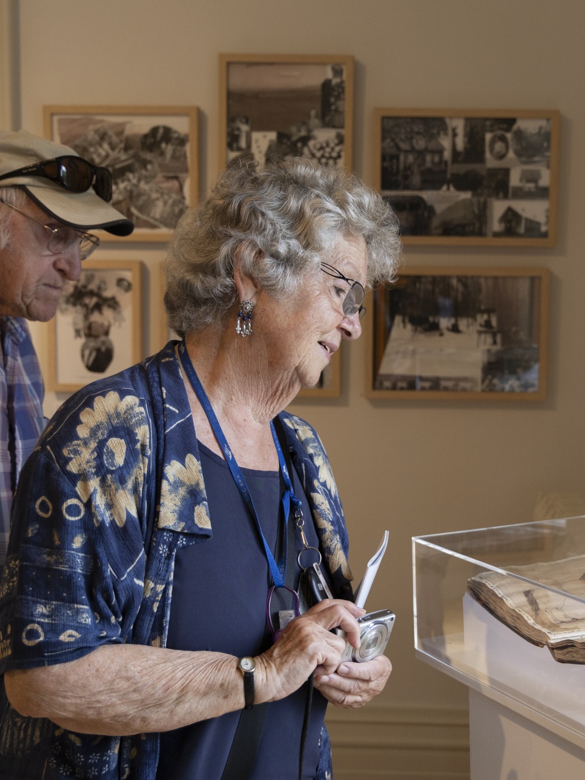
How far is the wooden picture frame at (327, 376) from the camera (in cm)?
318.8
